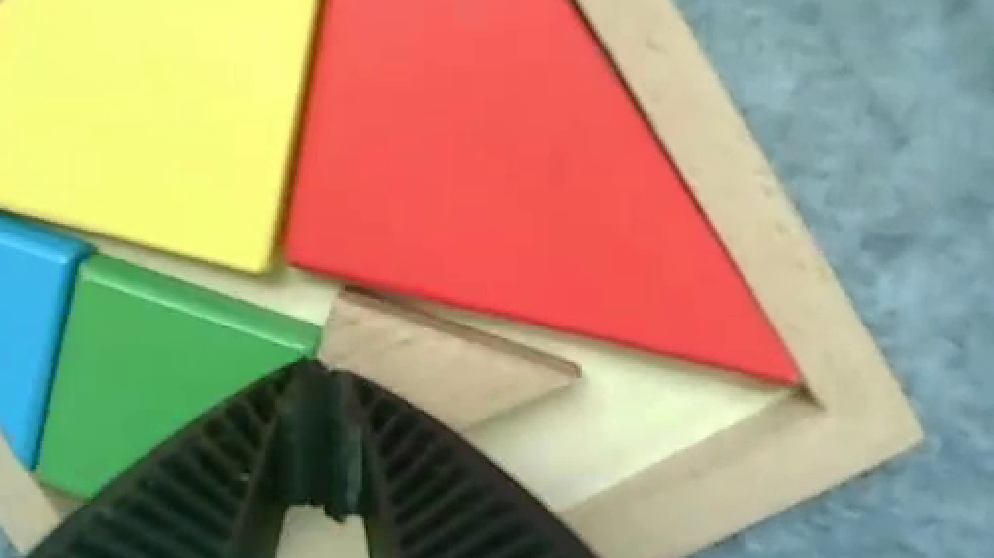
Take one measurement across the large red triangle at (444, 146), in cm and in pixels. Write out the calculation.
Physical size ≈ 4.7 cm
Endpoints: (287, 243), (603, 50)
Apparent size = sqrt((603 - 287)^2 + (243 - 50)^2) = 370 px
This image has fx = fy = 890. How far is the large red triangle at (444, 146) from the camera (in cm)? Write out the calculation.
Depth = focal length * physical size / apparent size = 890 * 4.7 / 370 = 11.3 cm
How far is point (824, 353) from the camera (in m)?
0.112
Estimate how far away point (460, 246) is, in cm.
11.5
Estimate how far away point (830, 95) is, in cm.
11.5
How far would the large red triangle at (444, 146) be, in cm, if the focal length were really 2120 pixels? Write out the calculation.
Depth = focal length * physical size / apparent size = 2120 * 4.7 / 370 = 26.9 cm
